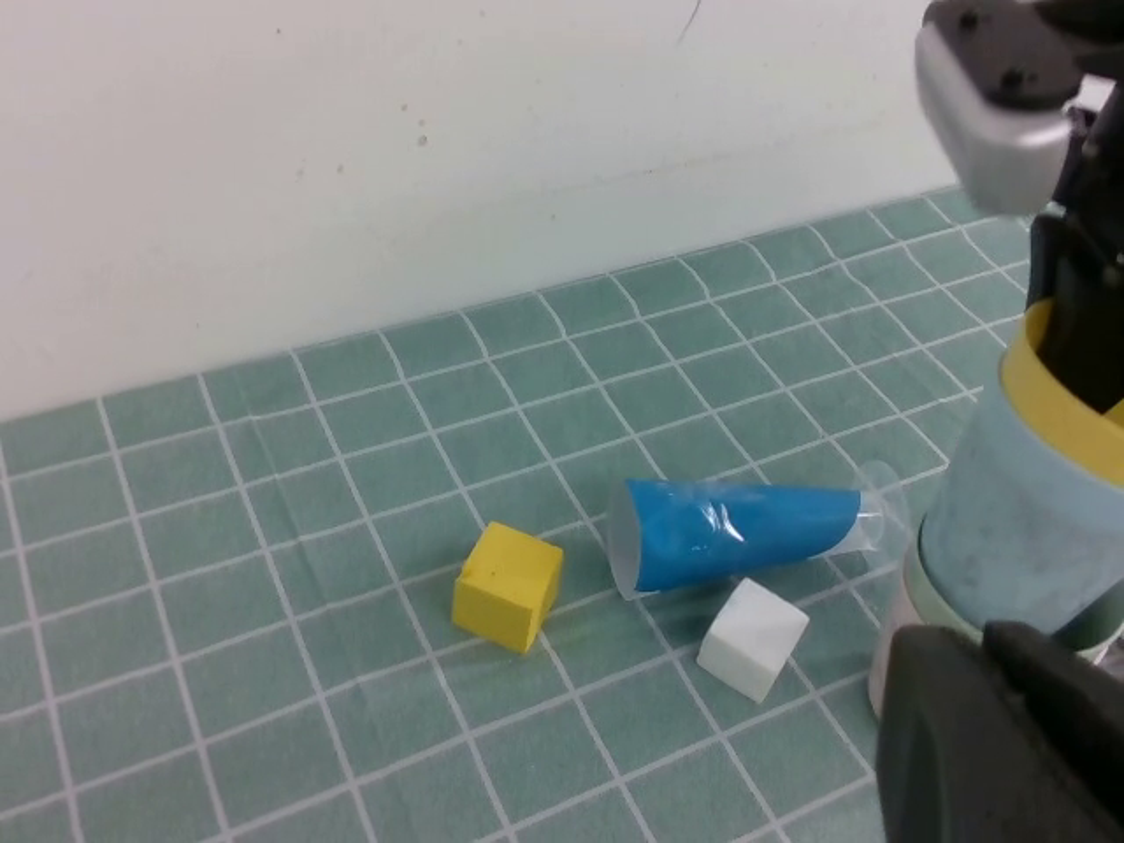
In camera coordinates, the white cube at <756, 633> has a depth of 44.8 centimetres.
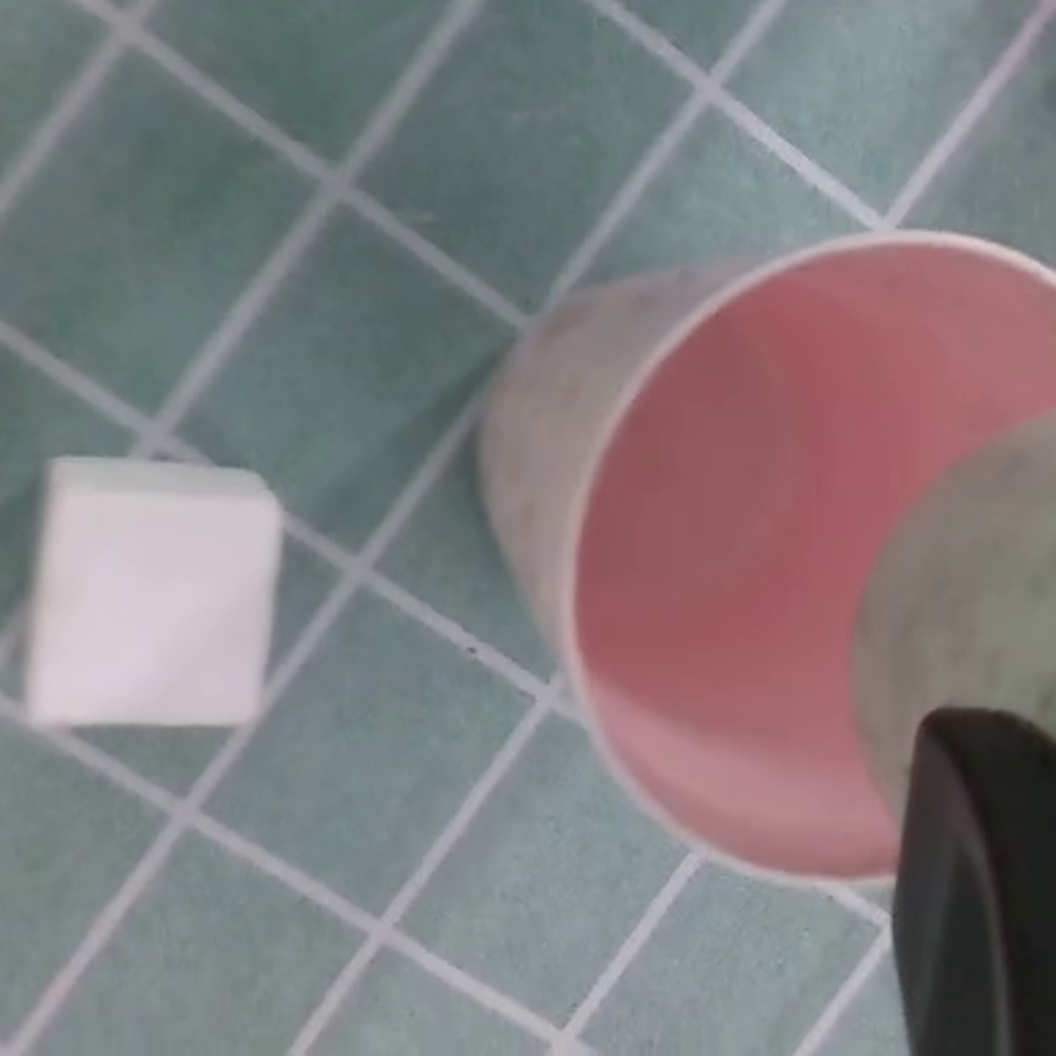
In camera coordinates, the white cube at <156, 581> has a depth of 23.7 centimetres.
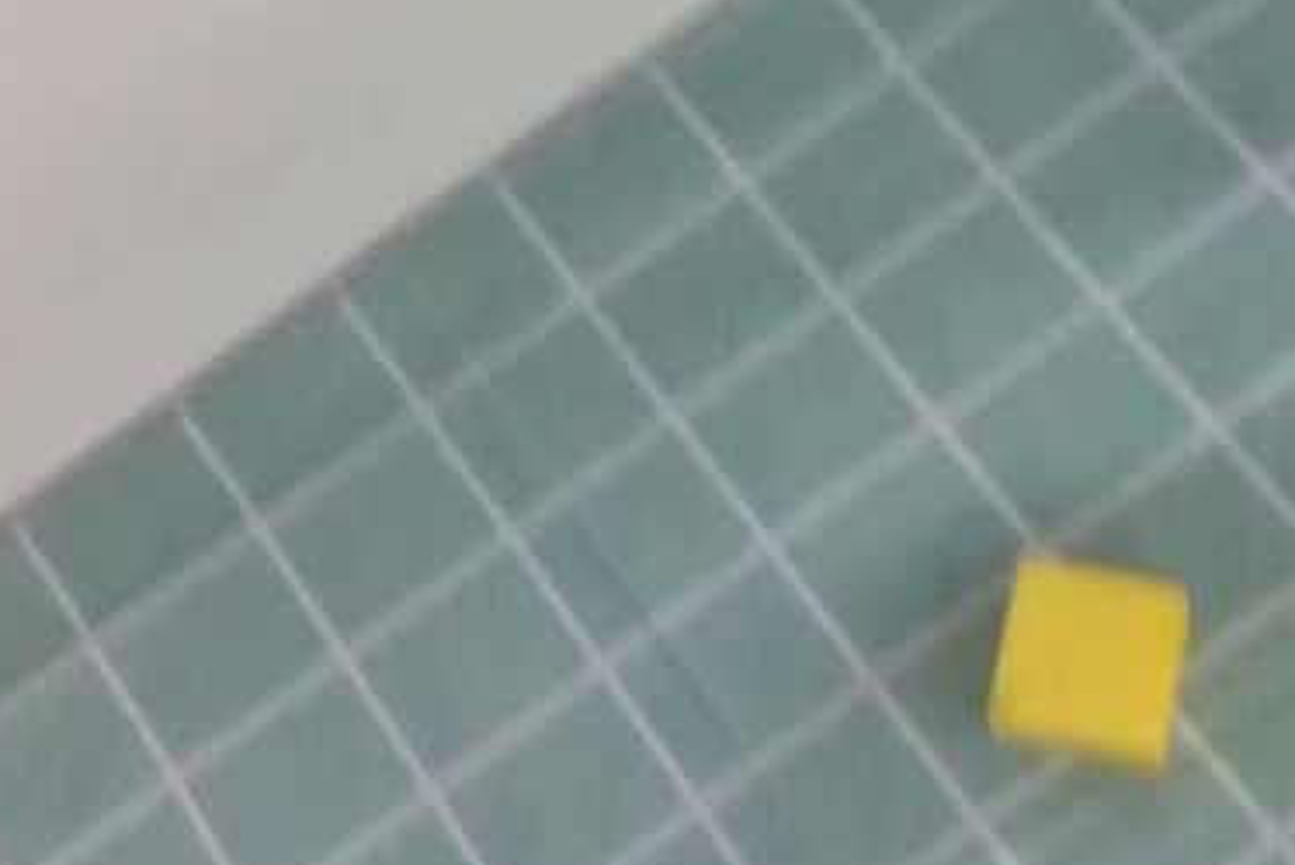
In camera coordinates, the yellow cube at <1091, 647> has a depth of 43.2 centimetres.
